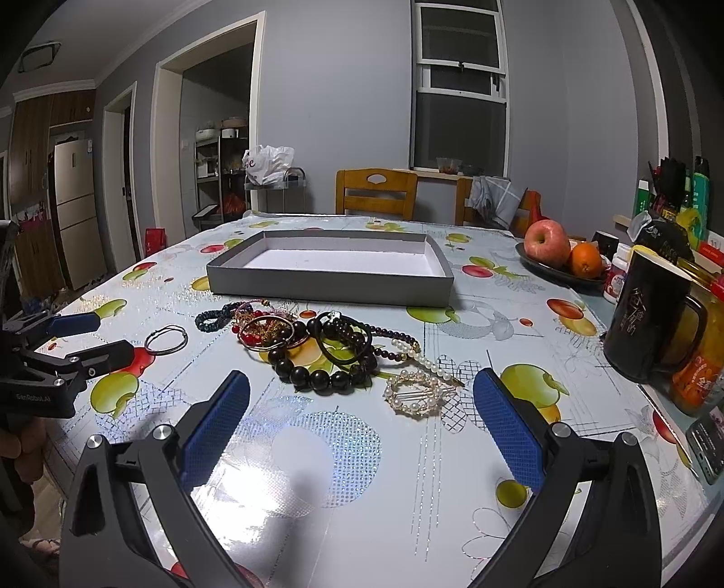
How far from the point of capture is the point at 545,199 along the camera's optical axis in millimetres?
1189

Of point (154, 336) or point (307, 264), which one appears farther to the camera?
point (307, 264)

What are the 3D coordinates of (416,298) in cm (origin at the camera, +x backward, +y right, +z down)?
(-29.8, 6.2, 0.1)

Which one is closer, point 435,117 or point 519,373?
point 519,373

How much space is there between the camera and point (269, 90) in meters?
1.268

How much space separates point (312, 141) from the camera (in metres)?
1.361

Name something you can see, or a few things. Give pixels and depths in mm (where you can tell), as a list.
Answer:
- apple (547, 244): 380 mm
- silver bangle (165, 338)
- black beads (324, 372): 188 mm
- black mug (652, 316)
- pearl hair clip (413, 395): 185 mm

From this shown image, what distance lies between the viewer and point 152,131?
61.51 inches

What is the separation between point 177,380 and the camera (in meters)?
0.181

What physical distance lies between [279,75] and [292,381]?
176.5cm

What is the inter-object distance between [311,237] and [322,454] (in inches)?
15.15

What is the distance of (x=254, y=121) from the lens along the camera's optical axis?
137.0cm

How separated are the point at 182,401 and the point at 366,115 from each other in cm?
150.1

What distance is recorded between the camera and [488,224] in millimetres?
1176

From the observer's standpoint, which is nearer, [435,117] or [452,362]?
[452,362]

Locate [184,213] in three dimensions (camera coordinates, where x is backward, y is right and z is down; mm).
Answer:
(-2211, -1675, -800)

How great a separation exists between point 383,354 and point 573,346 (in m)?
0.211

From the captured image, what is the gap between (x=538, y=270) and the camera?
0.439 m
